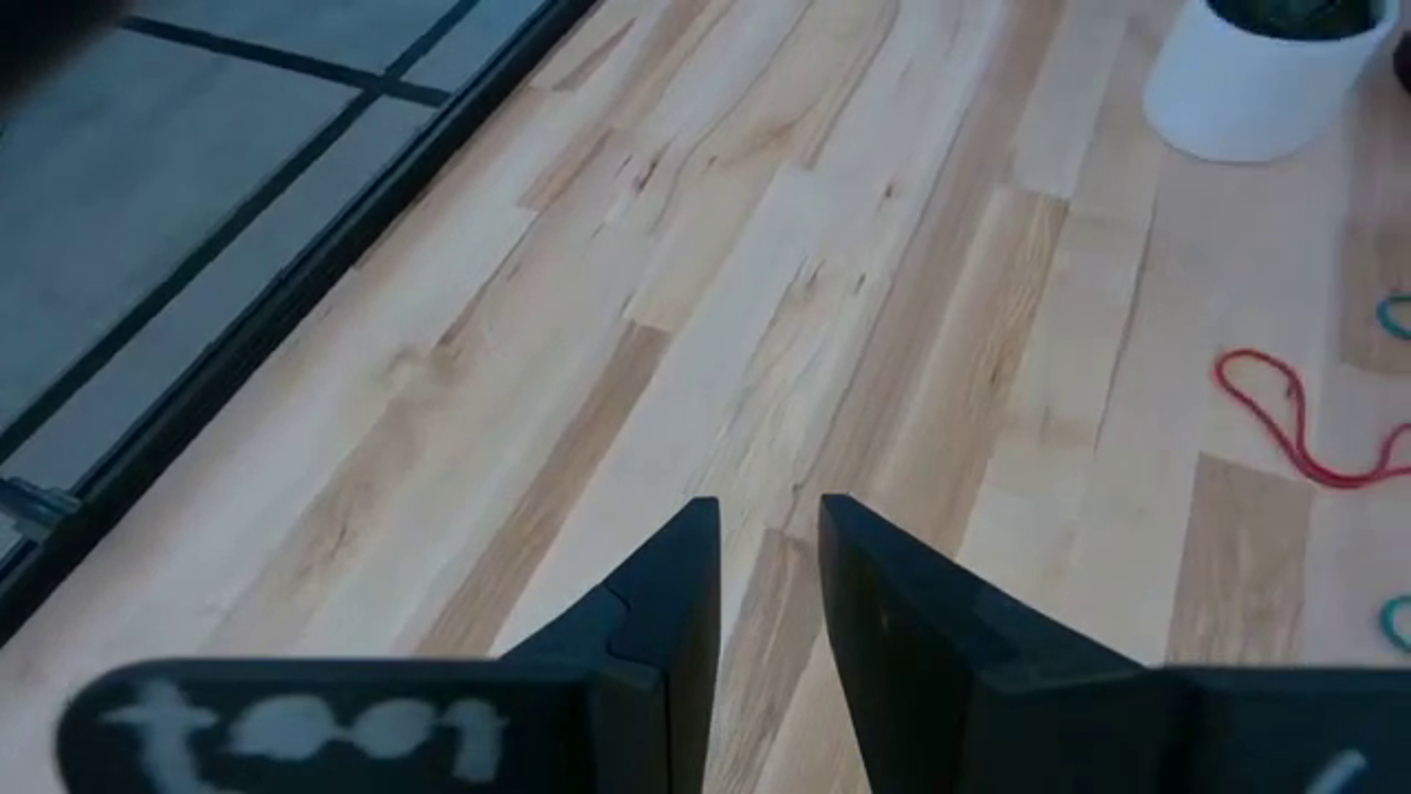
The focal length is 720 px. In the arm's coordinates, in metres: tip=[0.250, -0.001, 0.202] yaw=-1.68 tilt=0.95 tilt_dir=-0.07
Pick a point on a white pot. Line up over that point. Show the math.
White pot: pixel (1246, 89)
Where the gripper would land: (768, 752)
Error right in the picture ≈ 0.279 m
Error up in the picture ≈ 0.319 m
Picture right, in the arm's axes = (cos(yaw), sin(yaw)) = (cos(-1.68), sin(-1.68)) = (-0.109, -0.994)
Picture up, in the arm's axes = (-sin(yaw), cos(yaw)) = (0.994, -0.109)
Move = error right * picture right + error up * picture up = 0.279 * (-0.109, -0.994) + 0.319 * (0.994, -0.109) = (0.287, -0.312) m
Goal = tip + move = (0.250, -0.001) + (0.287, -0.312) = (0.537, -0.313) m
Length of the move = sqrt(0.287^2 + (-0.312)^2) = 0.424 m
Already lined up (within 0.02 m)? 0.424 >= 0.02, so no
